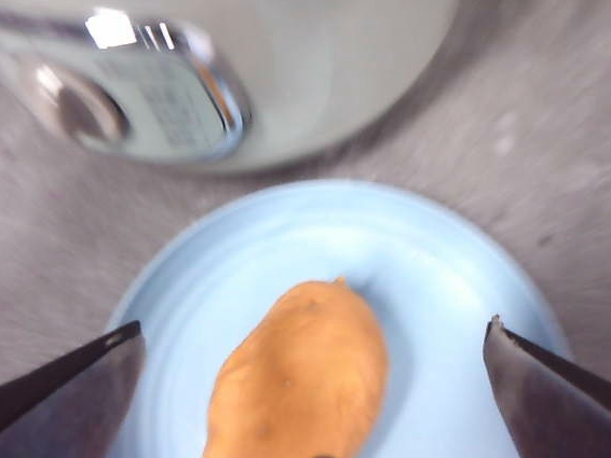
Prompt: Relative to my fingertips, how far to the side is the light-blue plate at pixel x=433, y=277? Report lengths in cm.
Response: right 5.7

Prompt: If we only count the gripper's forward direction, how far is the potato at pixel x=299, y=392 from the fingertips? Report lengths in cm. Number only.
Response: 2.3

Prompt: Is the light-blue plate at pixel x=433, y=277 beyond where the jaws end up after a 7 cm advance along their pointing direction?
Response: yes

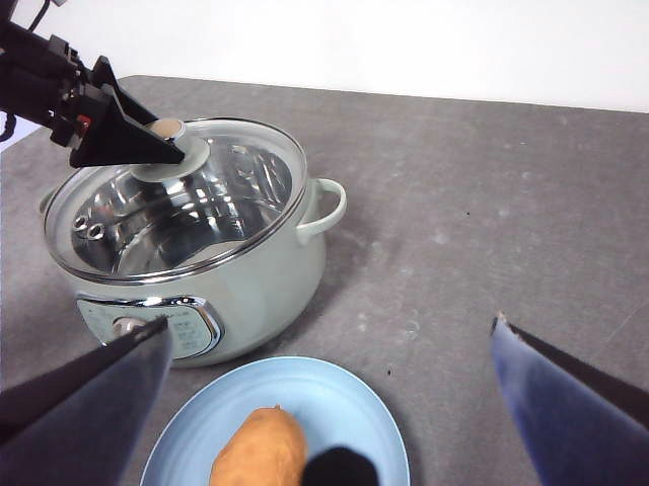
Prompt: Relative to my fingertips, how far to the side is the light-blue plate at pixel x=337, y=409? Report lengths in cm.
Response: right 0.4

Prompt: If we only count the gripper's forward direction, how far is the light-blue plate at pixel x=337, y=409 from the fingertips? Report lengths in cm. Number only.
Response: 19.6

